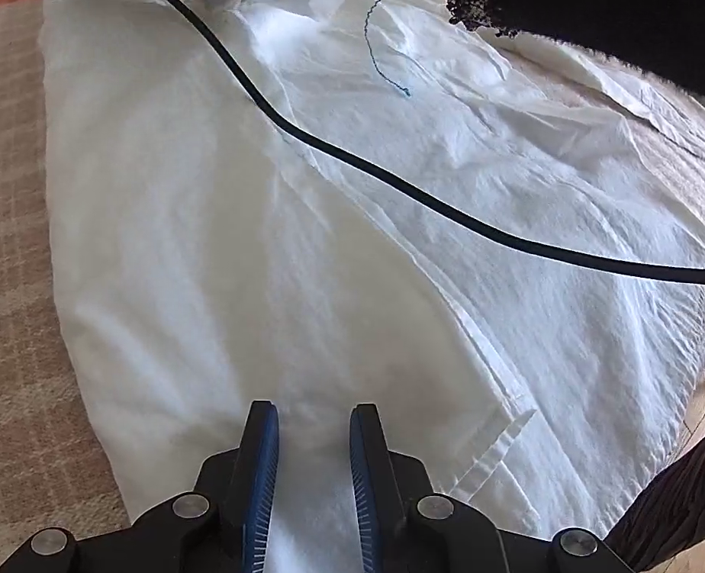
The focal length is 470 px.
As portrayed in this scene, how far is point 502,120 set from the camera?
0.239 meters

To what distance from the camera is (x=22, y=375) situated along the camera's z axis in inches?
4.10

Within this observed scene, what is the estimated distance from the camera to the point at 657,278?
195mm

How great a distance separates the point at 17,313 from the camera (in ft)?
0.375

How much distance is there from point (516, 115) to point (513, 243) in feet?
0.366

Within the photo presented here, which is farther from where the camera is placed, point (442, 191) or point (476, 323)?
point (442, 191)

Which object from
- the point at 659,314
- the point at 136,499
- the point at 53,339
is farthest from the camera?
the point at 659,314

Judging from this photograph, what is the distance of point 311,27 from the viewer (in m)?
0.270

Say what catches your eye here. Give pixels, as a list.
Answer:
- black cable (404, 187)
- white garment (327, 218)

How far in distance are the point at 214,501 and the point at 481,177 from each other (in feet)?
0.561

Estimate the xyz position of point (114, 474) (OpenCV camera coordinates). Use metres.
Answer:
(-0.057, 0.045, 0.097)

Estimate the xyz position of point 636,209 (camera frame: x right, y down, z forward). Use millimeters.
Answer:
(154, -42, 220)

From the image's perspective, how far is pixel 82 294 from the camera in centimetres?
11.9

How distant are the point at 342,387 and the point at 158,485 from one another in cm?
5.1

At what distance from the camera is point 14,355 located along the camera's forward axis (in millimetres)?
107

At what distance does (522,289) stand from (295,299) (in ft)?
0.263

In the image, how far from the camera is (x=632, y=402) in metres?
0.141

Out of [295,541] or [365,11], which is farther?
[365,11]
